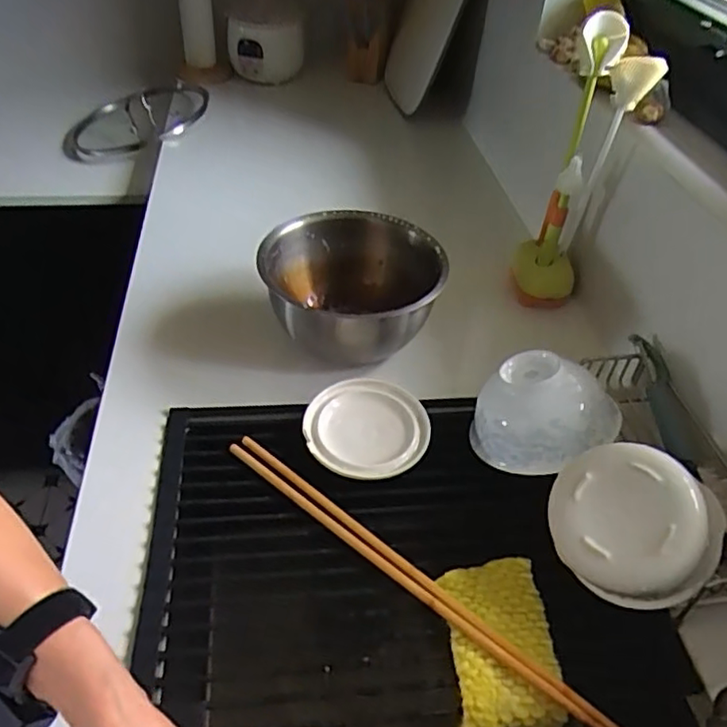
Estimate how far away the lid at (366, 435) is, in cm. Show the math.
Endpoints: (302, 428), (430, 428)
Actual span ≈ 13.2 cm
Span in pixels = 430 − 302 = 128 px
Focal length ≈ 630 px
Depth = focal length × actual span / span in pixels = 630 × 13.2 / 128 = 65.0 cm
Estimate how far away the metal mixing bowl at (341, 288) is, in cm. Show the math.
Endpoints: (257, 272), (449, 272)
Actual span ≈ 23.3 cm
Span in pixels = 449 − 257 = 192 px
Depth = focal length × actual span / span in pixels = 630 × 23.3 / 192 = 76.5 cm
